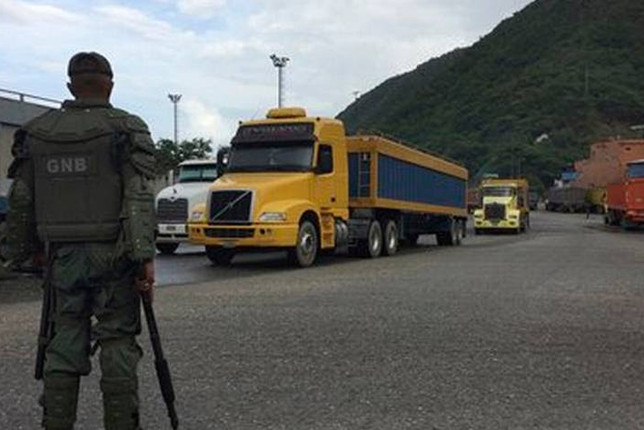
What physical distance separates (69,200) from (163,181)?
19444 mm

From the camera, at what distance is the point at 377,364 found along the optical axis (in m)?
6.67

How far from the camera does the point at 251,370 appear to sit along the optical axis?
21.1 feet

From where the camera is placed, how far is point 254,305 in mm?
10120

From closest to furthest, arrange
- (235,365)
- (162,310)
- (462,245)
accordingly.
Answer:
(235,365) < (162,310) < (462,245)

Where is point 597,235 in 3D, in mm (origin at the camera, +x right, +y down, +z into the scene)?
(10862, 822, 32767)

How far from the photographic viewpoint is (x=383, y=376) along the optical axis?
6.24m

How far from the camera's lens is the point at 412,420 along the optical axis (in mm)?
5110

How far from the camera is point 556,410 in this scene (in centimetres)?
535

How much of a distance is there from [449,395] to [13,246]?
303 centimetres

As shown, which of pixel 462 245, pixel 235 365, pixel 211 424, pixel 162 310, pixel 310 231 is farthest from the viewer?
pixel 462 245

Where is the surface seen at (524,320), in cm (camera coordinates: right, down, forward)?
(217, 113, 891)

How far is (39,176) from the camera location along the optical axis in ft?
14.5

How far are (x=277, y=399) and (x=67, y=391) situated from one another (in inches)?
67.0

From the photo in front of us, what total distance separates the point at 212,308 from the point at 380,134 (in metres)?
12.1

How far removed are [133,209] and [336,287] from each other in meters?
8.10

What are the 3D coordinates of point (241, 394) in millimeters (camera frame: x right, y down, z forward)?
(-561, 1240, 5727)

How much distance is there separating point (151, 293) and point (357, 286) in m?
8.05

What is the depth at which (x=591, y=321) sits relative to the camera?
8.95 m

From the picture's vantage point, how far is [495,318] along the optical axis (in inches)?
355

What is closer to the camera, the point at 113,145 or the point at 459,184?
the point at 113,145

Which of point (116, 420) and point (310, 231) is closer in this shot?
point (116, 420)

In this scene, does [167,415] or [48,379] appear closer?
[48,379]
